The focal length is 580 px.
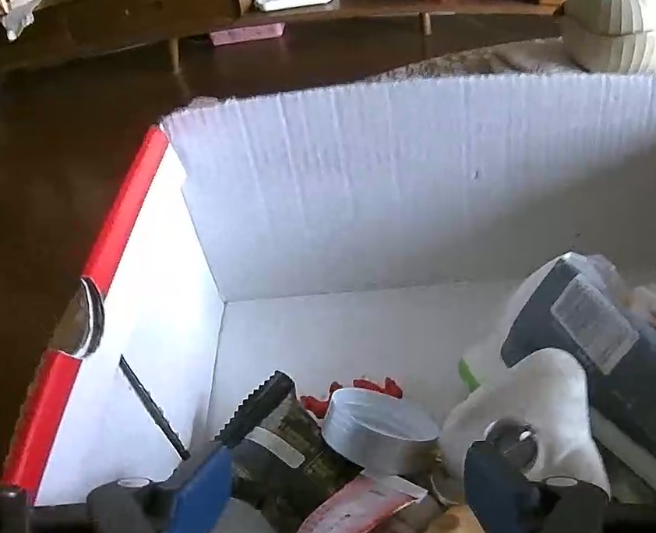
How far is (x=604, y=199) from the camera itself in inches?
9.65

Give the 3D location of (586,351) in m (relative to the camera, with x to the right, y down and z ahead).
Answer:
(0.087, 0.028, 0.182)

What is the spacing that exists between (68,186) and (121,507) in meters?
1.538

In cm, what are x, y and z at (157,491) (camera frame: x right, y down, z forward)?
(-3.4, 4.4, 10.6)

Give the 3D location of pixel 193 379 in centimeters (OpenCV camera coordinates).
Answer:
(-5.6, 4.7, 23.7)

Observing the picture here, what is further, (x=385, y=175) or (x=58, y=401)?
(x=385, y=175)

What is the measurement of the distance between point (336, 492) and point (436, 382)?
0.082m

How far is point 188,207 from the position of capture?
0.841ft

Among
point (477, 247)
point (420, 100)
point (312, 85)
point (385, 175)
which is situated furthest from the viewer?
point (312, 85)

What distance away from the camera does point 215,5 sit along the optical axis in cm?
157.4

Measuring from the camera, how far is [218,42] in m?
1.821

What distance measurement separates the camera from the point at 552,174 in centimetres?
23.9

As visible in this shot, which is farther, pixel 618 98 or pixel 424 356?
pixel 424 356

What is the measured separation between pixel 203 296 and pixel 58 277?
3.538ft

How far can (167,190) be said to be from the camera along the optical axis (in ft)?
0.753

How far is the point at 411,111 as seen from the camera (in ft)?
0.743

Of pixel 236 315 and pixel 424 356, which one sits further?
pixel 236 315

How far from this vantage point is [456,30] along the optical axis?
5.418ft

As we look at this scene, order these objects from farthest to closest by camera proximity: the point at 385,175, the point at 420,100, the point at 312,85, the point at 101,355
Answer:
the point at 312,85 > the point at 385,175 > the point at 420,100 > the point at 101,355

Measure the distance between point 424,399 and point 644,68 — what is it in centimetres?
32.8

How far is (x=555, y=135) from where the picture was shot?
22.7 cm

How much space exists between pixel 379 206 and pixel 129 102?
168.1cm
